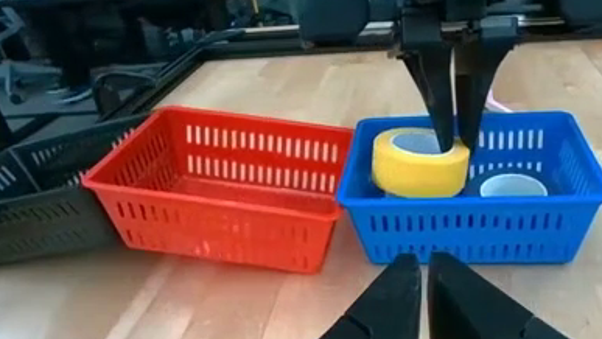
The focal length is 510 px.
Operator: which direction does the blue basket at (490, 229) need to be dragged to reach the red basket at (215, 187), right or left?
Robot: left
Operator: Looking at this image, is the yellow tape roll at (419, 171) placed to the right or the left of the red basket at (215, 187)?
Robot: right
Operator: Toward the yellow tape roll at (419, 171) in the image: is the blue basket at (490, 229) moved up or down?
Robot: up
